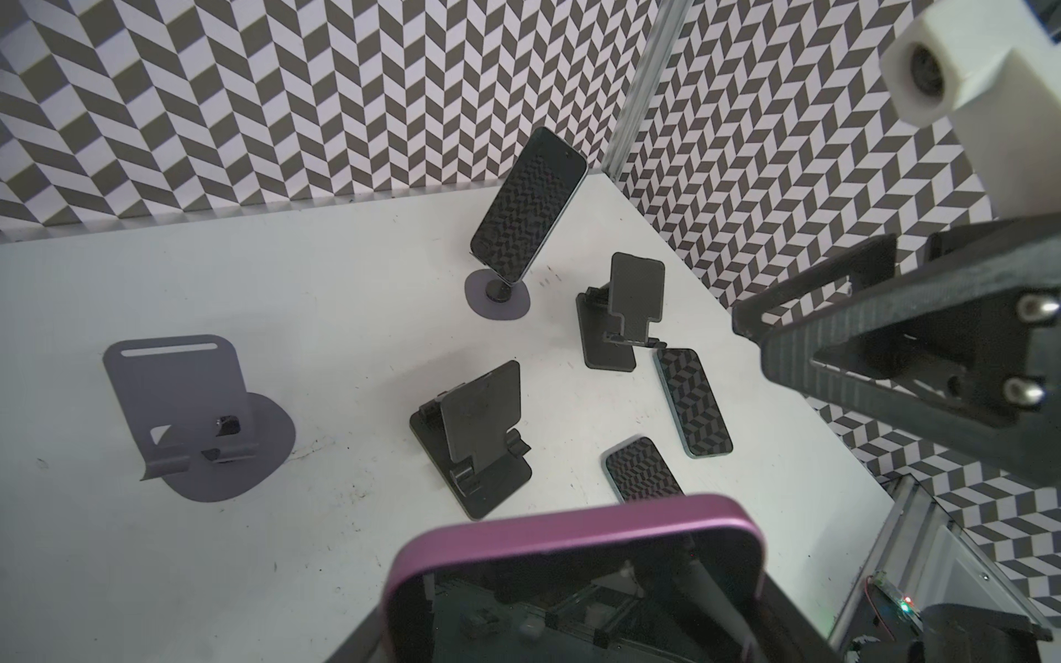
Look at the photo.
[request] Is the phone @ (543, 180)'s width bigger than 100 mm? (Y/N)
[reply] N
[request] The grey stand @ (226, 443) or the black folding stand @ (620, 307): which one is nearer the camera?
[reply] the grey stand
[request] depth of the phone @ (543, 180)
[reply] 39.5 cm
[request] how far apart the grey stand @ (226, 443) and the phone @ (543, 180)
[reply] 34.6 cm
